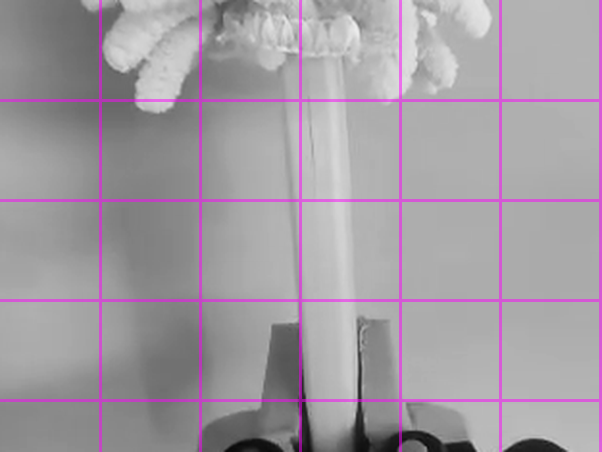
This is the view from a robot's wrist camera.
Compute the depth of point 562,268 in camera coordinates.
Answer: 28.1 cm
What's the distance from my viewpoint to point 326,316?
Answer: 11.9 cm
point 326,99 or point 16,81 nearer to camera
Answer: Point 326,99
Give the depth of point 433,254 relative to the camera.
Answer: 24.2 cm
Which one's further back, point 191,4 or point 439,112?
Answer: Point 439,112
